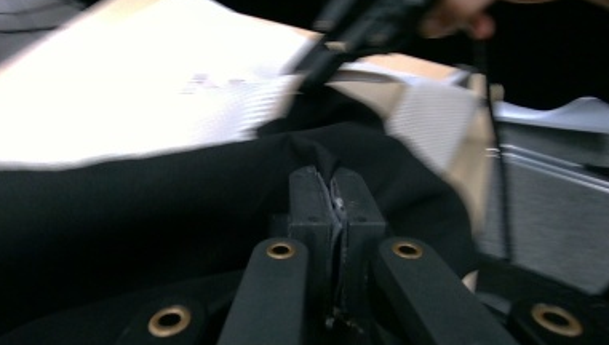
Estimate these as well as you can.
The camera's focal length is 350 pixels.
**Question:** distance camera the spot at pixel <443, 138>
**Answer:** 369 millimetres

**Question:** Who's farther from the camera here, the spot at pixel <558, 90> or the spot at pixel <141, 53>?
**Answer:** The spot at pixel <558, 90>

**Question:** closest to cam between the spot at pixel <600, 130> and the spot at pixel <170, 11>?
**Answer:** The spot at pixel <170, 11>

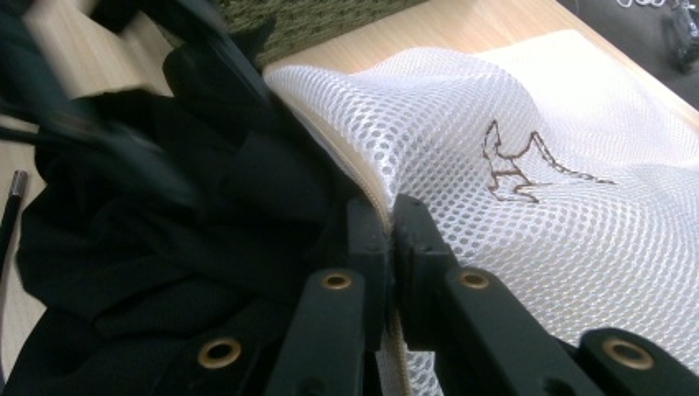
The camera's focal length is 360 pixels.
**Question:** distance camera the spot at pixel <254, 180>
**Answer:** 158 millimetres

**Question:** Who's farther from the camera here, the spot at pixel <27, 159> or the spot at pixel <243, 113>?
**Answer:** The spot at pixel <27, 159>

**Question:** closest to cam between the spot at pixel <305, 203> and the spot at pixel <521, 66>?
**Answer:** The spot at pixel <305, 203>

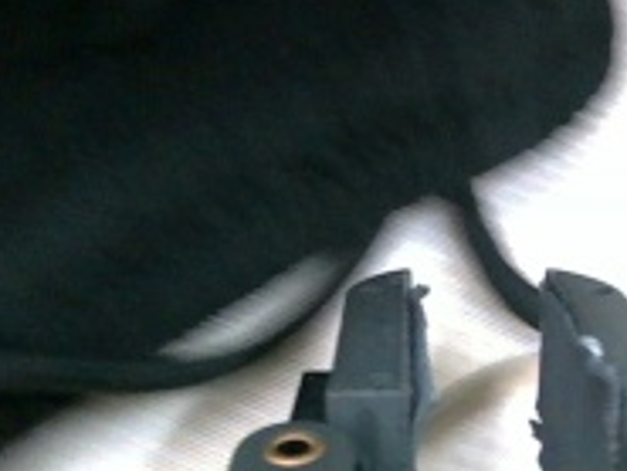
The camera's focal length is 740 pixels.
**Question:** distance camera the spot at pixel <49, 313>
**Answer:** 149 millimetres

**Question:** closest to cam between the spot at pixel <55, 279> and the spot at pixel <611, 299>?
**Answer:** The spot at pixel <611, 299>

